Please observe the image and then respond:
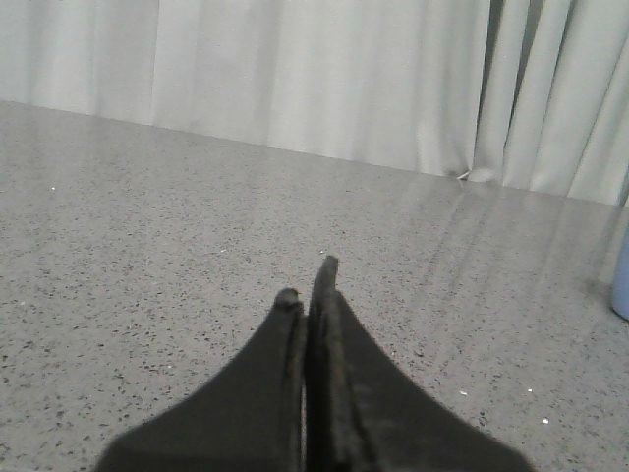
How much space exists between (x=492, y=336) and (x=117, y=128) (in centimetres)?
59.4

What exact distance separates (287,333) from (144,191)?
42.4 cm

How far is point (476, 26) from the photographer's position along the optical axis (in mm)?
716

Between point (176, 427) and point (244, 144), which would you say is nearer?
point (176, 427)

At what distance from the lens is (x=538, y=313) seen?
15.04 inches

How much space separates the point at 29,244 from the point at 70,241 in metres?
0.025

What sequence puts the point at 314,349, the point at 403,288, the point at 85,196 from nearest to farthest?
the point at 314,349 < the point at 403,288 < the point at 85,196

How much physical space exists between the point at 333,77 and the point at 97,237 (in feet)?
1.574

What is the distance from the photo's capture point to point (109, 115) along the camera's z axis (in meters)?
0.751

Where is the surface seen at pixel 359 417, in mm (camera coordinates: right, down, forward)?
(6, 28, 68)

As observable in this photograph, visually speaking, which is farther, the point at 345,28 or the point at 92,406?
the point at 345,28

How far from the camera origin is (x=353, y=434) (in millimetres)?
66

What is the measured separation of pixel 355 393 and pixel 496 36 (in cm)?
77.1

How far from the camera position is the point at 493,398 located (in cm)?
27.0

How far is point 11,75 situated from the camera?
726 mm

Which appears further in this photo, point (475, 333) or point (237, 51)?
point (237, 51)

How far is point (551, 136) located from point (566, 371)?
0.580m

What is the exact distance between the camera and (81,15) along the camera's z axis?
0.697 metres

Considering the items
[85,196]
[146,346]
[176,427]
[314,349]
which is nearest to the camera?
[176,427]

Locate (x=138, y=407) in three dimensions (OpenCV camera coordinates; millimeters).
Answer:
(-79, 87, 218)

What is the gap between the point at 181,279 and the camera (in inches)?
13.04

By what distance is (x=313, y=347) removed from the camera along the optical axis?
103 millimetres

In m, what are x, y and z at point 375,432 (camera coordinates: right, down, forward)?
(0.008, 0.029, 0.063)
